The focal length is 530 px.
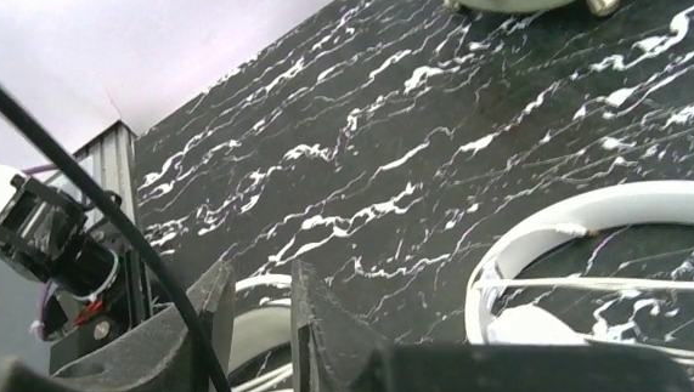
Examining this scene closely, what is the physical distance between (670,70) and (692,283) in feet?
0.626

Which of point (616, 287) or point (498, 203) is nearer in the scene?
point (616, 287)

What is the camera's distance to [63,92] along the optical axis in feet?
2.397

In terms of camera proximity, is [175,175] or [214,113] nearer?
[175,175]

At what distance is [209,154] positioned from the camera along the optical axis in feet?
2.094

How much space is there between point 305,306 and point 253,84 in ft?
2.070

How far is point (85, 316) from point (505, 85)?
1.582 feet

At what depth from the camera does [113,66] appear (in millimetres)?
735

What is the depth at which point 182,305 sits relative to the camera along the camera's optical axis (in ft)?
0.335

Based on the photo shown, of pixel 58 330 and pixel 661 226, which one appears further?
pixel 58 330

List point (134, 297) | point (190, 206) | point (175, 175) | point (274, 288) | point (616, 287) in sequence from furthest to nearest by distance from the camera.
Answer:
point (175, 175) → point (190, 206) → point (134, 297) → point (274, 288) → point (616, 287)

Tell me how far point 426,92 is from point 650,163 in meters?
0.214

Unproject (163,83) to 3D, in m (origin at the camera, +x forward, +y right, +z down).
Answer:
(0.781, -0.281, -0.173)

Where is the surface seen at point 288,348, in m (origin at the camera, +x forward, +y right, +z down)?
(0.410, -0.047, 0.121)

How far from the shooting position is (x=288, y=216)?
511 millimetres

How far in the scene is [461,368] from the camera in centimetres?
3.4

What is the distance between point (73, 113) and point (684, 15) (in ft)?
2.444

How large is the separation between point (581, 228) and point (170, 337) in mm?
335

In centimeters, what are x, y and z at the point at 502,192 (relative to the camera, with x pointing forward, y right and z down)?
(42.8, 12.0, -0.3)

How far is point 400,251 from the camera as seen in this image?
16.99 inches

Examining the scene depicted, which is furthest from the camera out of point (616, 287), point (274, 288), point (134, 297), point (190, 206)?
point (190, 206)

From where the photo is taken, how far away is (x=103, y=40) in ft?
2.326

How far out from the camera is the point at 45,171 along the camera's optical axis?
2.569ft
